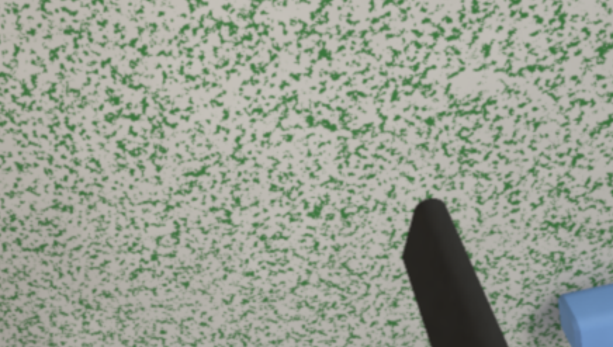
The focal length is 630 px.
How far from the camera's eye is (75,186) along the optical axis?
29.4 cm

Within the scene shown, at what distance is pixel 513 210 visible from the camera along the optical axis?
33.4 centimetres

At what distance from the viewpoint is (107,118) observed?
270 mm

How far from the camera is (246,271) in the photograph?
0.347 meters

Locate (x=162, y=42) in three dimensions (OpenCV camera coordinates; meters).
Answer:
(-0.059, -0.054, 0.248)

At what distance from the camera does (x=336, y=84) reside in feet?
0.893

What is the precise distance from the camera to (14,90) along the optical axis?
10.01 inches

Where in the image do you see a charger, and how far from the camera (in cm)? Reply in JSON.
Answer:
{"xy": [605, 319], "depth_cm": 36.4}

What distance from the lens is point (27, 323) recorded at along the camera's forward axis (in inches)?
14.15

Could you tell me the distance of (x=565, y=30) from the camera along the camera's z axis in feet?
0.878
